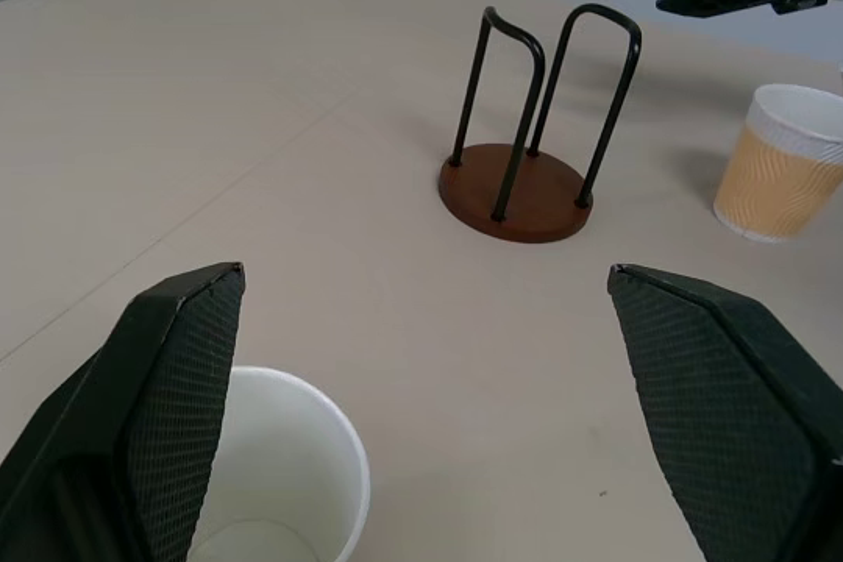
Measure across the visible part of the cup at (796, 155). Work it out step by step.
Real size ≈ 9.9 cm
Edge pixels: (765, 240), (820, 91)
Size in pixels = √((820 - 765)² + (240 - 91)²) = 159 px
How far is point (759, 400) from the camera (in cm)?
6.6
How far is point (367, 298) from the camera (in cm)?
33.9
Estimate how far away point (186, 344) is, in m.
0.076
